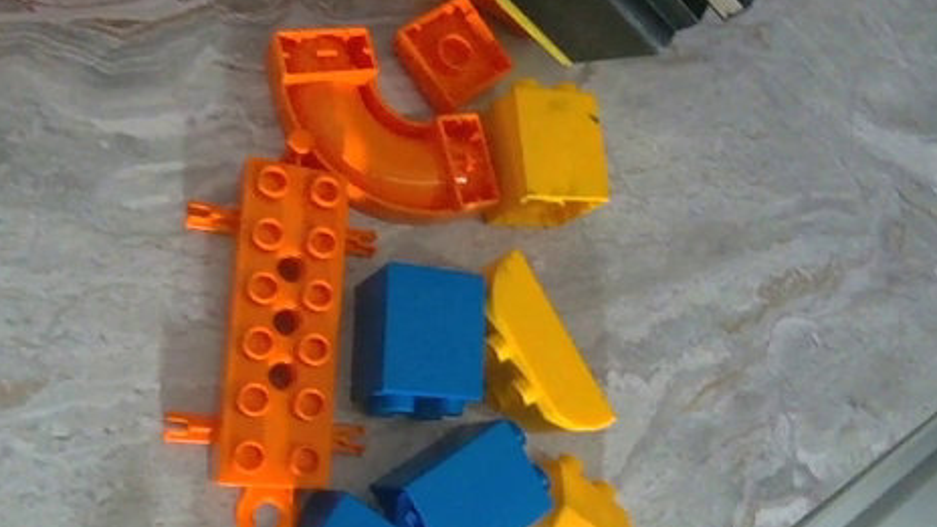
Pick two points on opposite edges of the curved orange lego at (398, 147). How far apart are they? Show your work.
Actual size ≈ 8.3 cm
Opposite edges: (270, 47), (479, 210)
Apparent size = sqrt((479 - 270)^2 + (210 - 47)^2) = 265 px
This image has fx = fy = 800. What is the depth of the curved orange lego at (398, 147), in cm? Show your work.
Depth = focal length * actual size / apparent size = 800 * 8.3 / 265 = 25.1 cm
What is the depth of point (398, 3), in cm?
28.3
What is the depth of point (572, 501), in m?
0.245
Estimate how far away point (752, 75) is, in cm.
34.6
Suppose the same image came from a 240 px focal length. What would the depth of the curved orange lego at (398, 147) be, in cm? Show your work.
Depth = focal length * actual size / apparent size = 240 * 8.3 / 265 = 7.5 cm
